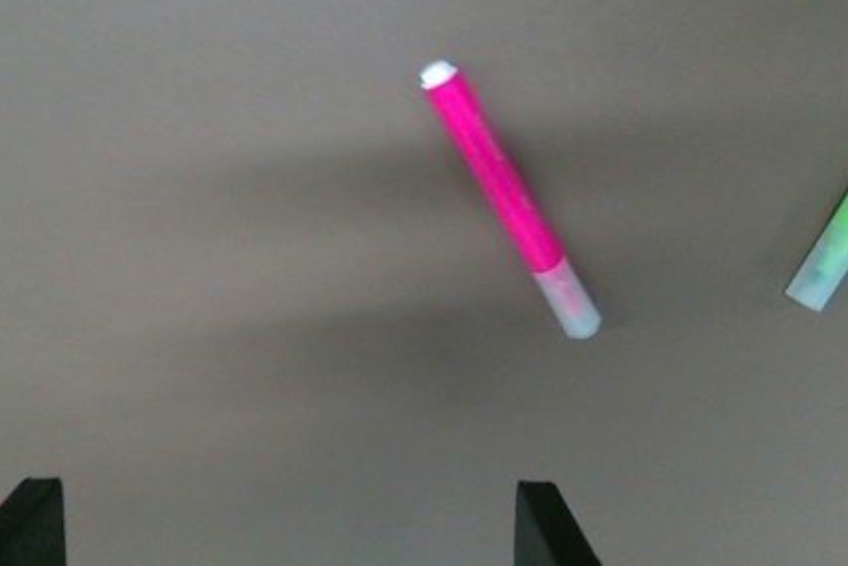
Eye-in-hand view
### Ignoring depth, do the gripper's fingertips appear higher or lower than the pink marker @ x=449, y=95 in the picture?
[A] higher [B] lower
B

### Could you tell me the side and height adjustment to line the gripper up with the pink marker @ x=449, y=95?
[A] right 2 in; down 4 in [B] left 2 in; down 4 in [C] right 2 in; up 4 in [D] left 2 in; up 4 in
C

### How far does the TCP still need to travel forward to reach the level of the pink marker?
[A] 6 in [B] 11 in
A

